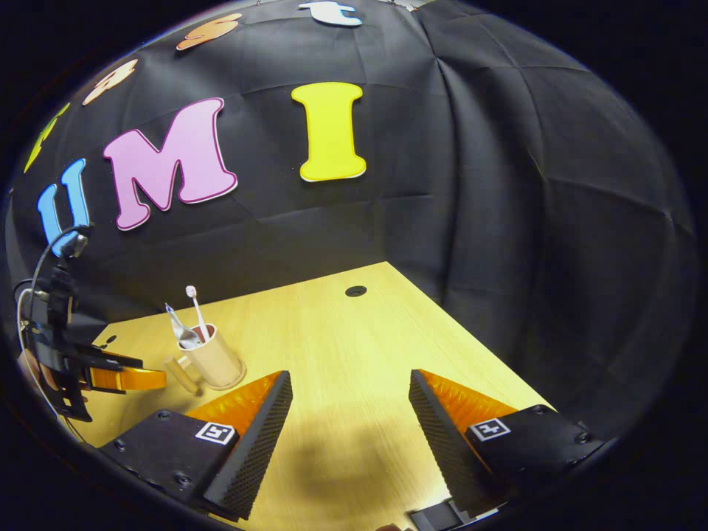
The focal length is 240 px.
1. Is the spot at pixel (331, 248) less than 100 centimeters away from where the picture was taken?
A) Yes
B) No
A
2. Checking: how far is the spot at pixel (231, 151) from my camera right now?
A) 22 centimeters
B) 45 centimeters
B
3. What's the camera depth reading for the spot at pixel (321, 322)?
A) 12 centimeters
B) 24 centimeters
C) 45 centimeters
C
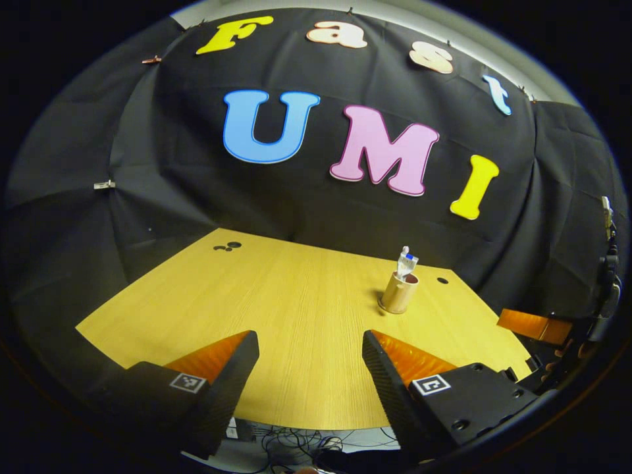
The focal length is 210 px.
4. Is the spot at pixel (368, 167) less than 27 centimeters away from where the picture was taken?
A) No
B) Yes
A
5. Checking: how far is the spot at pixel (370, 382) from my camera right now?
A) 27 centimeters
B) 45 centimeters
A
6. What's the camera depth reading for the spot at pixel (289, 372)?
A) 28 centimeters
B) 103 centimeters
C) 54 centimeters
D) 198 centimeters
A
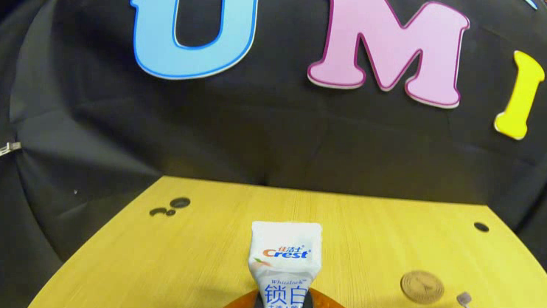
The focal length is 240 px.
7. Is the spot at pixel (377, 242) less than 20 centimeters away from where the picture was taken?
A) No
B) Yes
A
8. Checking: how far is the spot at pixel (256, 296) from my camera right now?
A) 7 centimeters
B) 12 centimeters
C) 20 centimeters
B
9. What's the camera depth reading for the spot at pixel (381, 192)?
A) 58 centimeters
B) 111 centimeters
A
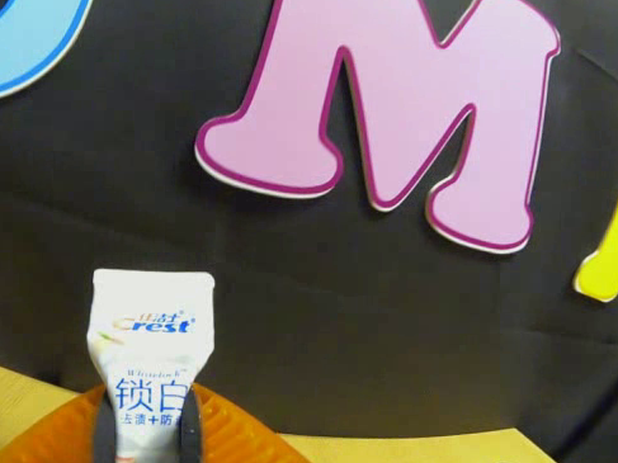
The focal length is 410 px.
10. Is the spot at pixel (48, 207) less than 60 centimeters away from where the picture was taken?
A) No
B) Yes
B
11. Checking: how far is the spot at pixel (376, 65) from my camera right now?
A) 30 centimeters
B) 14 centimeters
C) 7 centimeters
A
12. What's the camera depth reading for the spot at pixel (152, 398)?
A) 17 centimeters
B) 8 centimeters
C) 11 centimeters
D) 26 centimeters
C
